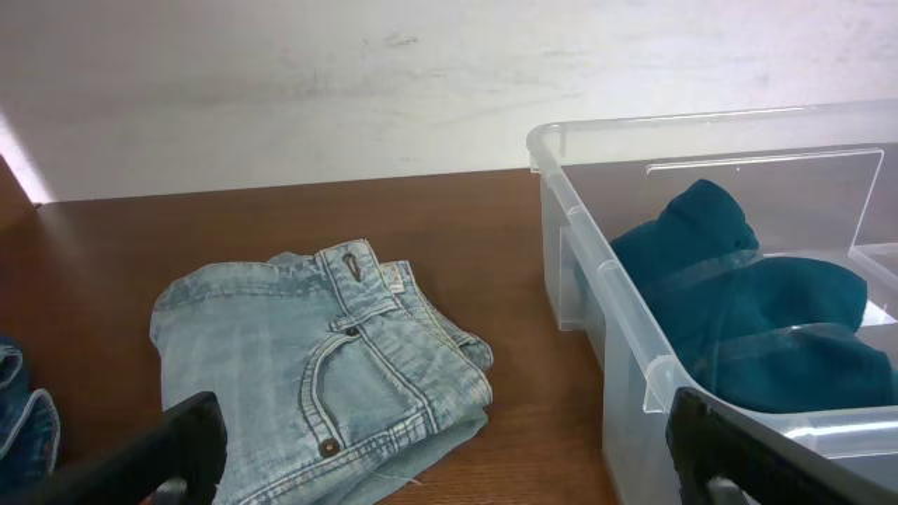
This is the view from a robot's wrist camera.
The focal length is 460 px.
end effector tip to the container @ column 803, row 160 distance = 15.7 in.
